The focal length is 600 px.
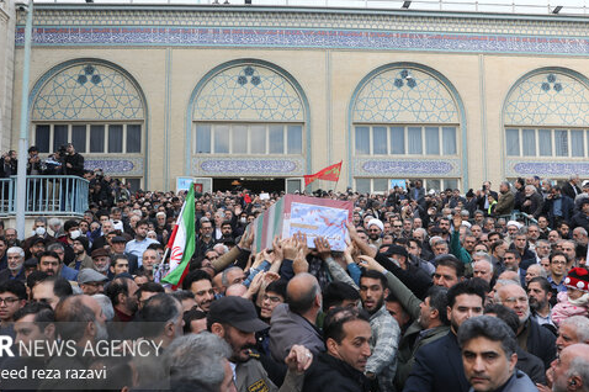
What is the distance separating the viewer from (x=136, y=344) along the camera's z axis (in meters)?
3.28

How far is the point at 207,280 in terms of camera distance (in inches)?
201

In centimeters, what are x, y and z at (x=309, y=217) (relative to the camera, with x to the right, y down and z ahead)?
(15, 21, 578)

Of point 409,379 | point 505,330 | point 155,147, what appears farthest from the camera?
point 155,147

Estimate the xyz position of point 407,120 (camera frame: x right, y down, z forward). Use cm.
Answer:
(418, -281, 2244)

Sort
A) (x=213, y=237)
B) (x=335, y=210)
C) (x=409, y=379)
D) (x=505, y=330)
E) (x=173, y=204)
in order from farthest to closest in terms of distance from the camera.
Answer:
(x=173, y=204) → (x=213, y=237) → (x=335, y=210) → (x=409, y=379) → (x=505, y=330)

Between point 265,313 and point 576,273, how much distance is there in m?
2.97

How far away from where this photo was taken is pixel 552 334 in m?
4.46

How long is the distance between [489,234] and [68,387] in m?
8.12

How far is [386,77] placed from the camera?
22.6 metres

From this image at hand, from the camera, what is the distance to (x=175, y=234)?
7.50 m

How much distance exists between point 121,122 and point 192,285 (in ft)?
58.0

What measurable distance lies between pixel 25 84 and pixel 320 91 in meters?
11.8

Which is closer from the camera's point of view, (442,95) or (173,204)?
(173,204)

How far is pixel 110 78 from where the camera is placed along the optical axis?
70.9 ft

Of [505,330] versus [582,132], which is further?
[582,132]

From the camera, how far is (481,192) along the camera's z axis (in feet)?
55.7

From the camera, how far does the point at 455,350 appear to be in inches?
143

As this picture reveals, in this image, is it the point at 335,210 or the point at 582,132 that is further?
the point at 582,132

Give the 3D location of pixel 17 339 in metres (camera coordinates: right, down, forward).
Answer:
(-1.68, 0.87, 3.58)

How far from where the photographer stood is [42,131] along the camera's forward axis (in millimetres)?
21386

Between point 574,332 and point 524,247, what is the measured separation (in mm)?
5896

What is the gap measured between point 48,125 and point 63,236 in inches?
502
